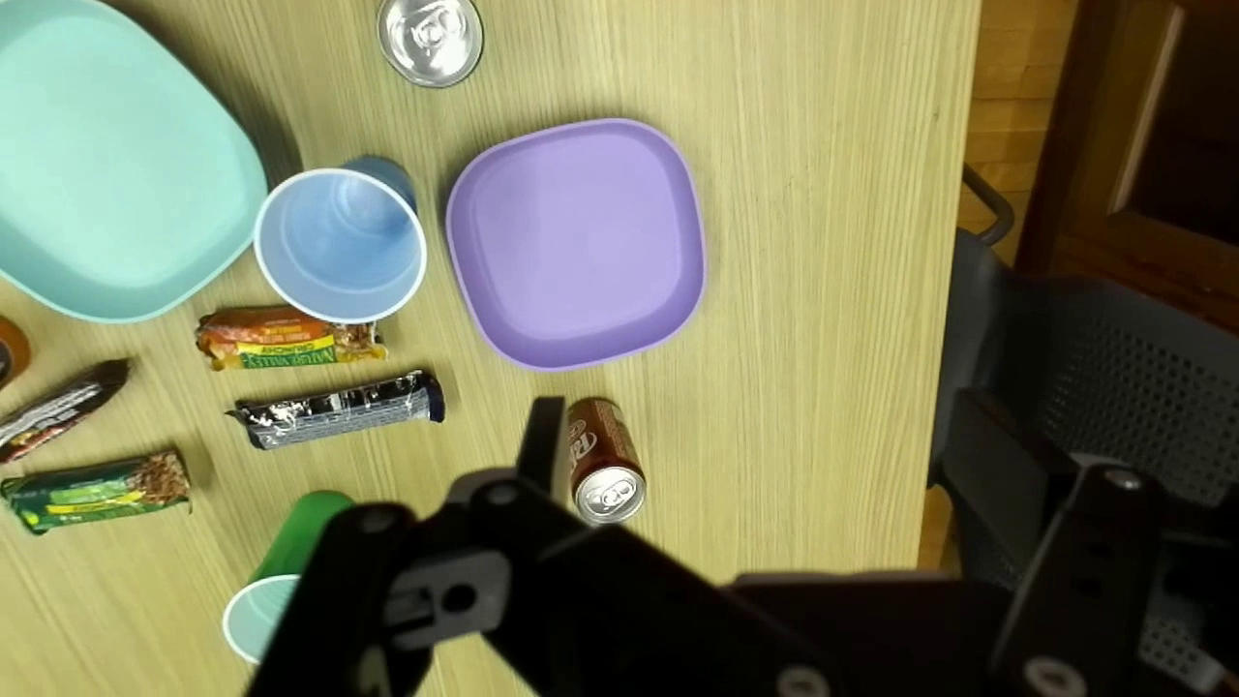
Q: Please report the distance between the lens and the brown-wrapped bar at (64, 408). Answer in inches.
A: The depth is 20 inches.
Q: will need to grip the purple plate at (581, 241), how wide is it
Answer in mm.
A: Somewhere near 188 millimeters.
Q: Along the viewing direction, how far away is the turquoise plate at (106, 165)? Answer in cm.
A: Roughly 47 centimeters from the viewpoint.
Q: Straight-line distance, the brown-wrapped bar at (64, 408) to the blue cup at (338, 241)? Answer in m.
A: Estimated: 0.24 meters.
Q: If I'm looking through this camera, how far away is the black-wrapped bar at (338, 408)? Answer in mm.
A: Close to 554 millimeters.
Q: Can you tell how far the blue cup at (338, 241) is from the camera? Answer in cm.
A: It's about 47 centimeters away.
